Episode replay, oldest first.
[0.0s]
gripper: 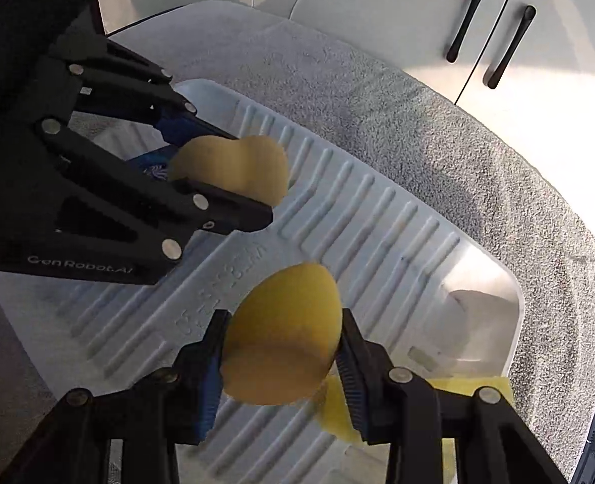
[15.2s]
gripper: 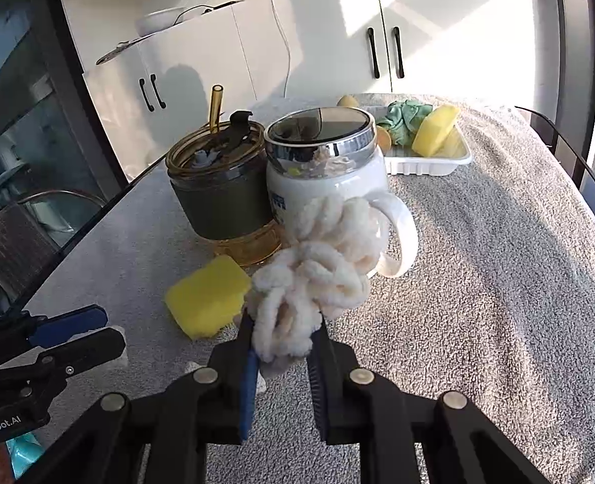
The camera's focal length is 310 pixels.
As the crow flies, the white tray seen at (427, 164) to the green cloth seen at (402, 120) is 9 centimetres.
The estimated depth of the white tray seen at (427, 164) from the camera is 32 centimetres.
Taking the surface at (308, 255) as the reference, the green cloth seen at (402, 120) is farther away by 27 centimetres.
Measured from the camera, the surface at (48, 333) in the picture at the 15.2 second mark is 15 centimetres away.
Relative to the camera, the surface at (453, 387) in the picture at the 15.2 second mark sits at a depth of 16 centimetres.
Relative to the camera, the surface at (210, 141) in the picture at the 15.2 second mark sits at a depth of 25 centimetres.
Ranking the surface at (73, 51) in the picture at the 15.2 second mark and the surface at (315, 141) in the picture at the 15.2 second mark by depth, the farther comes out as the surface at (73, 51) in the picture at the 15.2 second mark.
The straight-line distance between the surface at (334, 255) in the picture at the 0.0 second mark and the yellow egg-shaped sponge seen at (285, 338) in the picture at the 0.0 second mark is 9 centimetres.
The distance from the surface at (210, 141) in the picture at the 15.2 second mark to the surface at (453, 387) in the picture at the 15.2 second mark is 26 centimetres.
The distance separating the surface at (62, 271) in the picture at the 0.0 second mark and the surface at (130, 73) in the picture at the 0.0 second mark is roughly 11 centimetres.
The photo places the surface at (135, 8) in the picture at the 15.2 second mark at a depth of 102 centimetres.
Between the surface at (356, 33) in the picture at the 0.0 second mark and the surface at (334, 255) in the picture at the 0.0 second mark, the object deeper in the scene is the surface at (356, 33) in the picture at the 0.0 second mark.
